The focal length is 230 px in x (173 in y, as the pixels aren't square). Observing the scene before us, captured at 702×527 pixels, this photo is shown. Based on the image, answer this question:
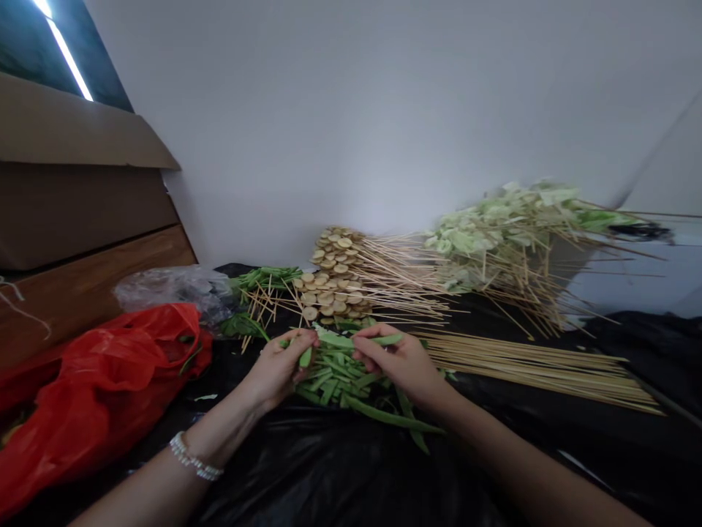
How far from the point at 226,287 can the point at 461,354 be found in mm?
490

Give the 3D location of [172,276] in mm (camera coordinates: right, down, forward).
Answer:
(-353, 34, 408)

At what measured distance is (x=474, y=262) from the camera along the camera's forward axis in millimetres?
604

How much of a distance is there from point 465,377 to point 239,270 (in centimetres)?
63.1

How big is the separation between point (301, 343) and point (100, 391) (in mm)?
275

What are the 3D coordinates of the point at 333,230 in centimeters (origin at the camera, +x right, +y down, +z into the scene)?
(-4.6, -10.1, 53.9)

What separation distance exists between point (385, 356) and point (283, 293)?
0.36 m

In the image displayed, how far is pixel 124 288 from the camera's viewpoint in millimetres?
373

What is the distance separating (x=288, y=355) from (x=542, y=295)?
48.7cm

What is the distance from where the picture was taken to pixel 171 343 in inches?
12.29

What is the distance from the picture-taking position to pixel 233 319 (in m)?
0.43

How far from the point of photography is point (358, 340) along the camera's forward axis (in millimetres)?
279

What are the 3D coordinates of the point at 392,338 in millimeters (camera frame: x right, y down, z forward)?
(47, 119, 281)

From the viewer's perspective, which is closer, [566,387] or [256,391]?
[256,391]

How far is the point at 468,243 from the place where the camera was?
57.3cm

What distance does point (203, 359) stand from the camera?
32.9 centimetres

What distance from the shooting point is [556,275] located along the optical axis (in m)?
0.52

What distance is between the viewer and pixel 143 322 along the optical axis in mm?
312

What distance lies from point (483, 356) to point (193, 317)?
19.30 inches
